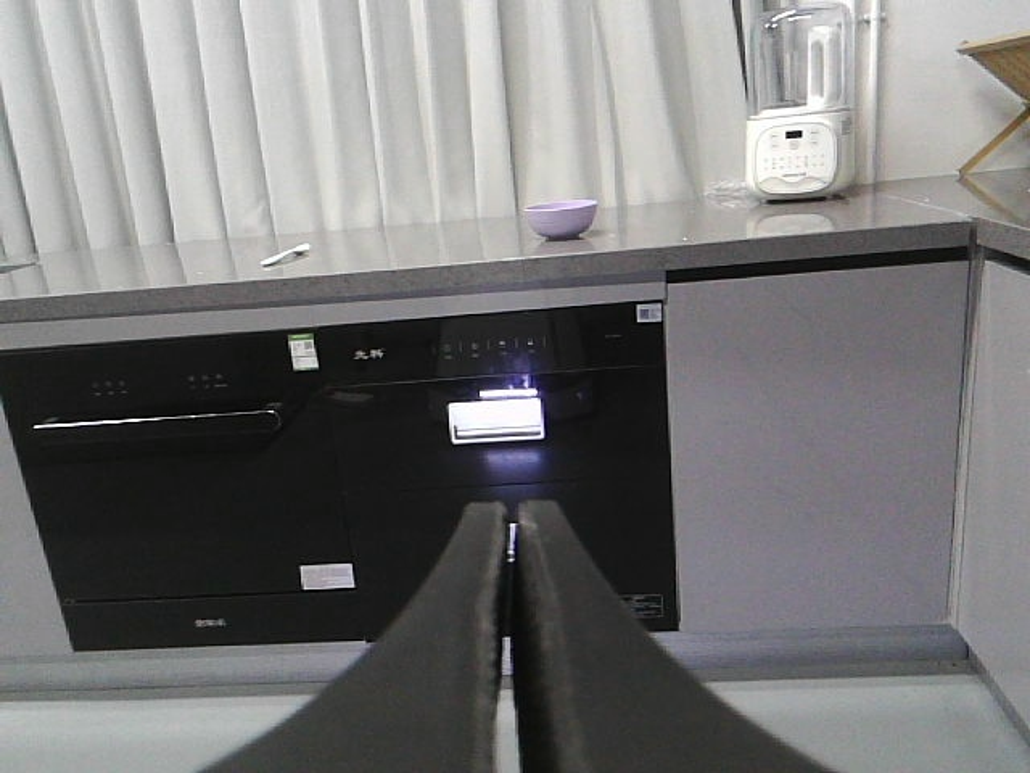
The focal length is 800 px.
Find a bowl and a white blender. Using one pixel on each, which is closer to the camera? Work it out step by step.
Bowl: pixel (556, 218), depth ~ 136.9 cm
White blender: pixel (802, 44), depth ~ 156.6 cm
Comparison: 136.9 < 156.6
Closer to the camera: bowl
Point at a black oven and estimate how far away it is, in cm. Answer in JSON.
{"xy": [242, 487], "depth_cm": 144.1}
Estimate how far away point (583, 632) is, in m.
0.08
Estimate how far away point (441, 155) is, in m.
1.84
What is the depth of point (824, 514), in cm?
136.7
